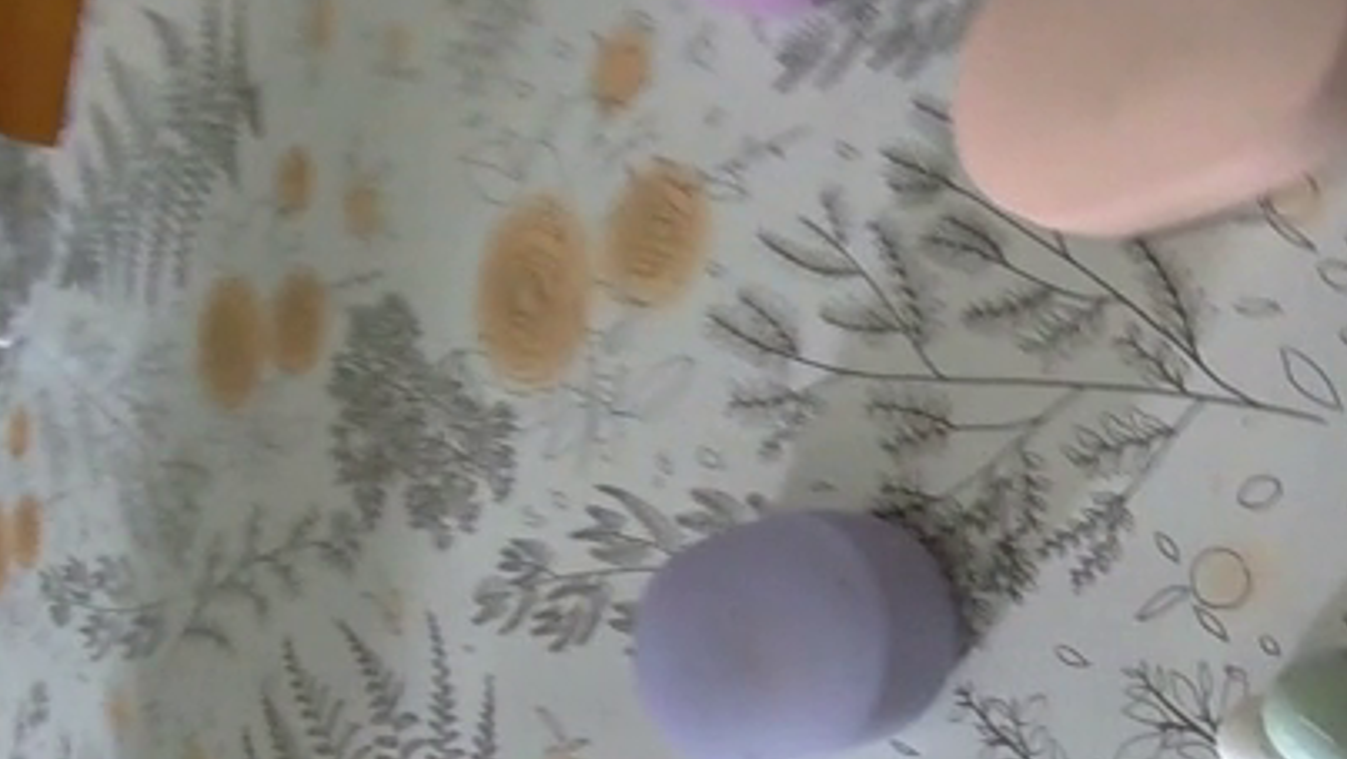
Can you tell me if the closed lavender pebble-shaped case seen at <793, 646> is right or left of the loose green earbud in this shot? left
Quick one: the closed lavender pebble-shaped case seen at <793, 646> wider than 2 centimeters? yep
